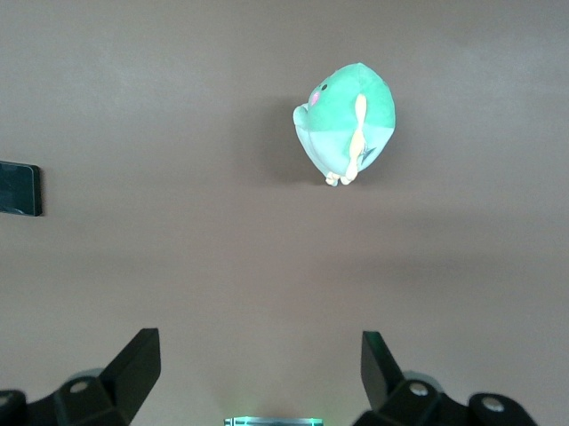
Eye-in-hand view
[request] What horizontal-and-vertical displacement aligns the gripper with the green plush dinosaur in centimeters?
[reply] Right 7.6 cm; up 13.2 cm
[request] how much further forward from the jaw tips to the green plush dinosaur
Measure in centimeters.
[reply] About 22.9 cm
